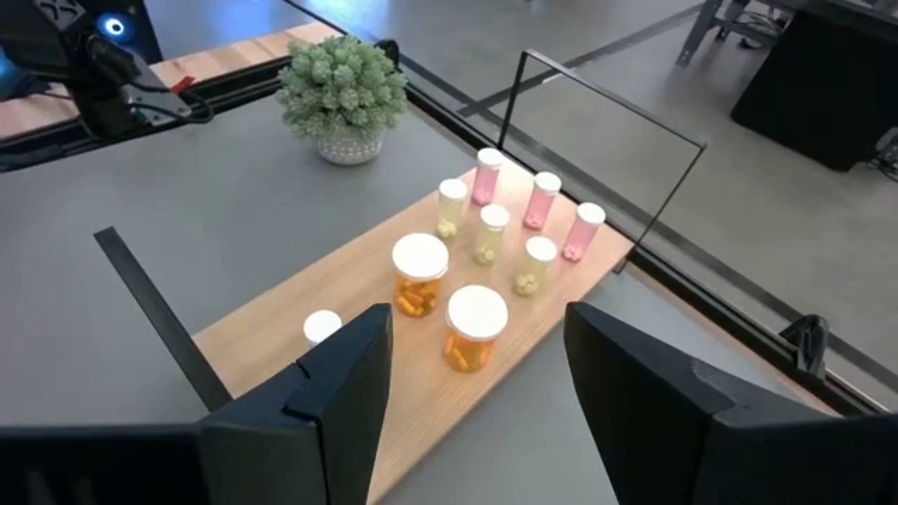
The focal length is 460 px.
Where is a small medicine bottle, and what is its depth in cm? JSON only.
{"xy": [474, 309], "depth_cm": 33.8}
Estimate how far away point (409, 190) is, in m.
0.570
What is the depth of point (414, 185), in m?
0.577
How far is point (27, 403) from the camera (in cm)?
36.3
